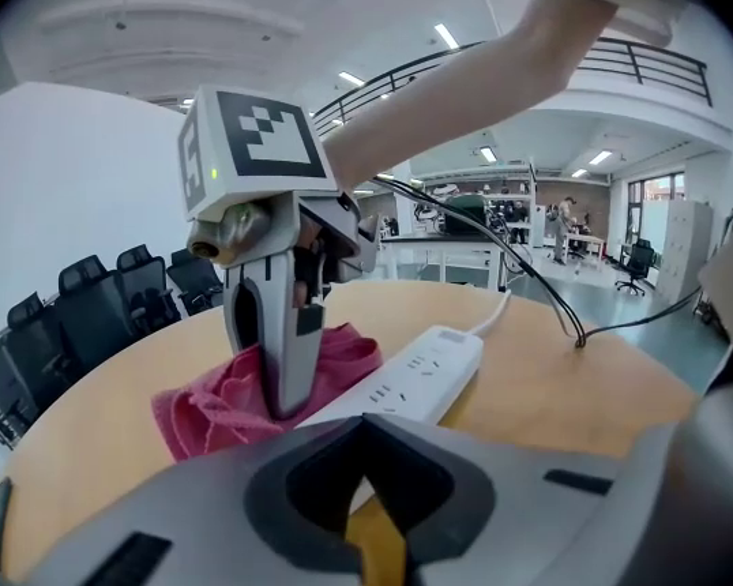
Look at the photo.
**Question:** how far away is point [170, 267] from the camera in this shot
Measure in feet. Number only.
**Answer:** 5.5

**Question:** What's the camera's distance to point [172, 252]? Measure in feet. Number only.
**Answer:** 5.7

**Question:** Estimate how far from the lens point [491, 216] is. Measure in feet. Number only.
**Answer:** 3.8

**Question:** Depth of point [194, 292] from the viewer? Measure in feet. Number only.
**Answer:** 5.9

**Question:** Estimate how far from the lens point [181, 263] is. Measure in feet. Number only.
**Answer:** 5.8

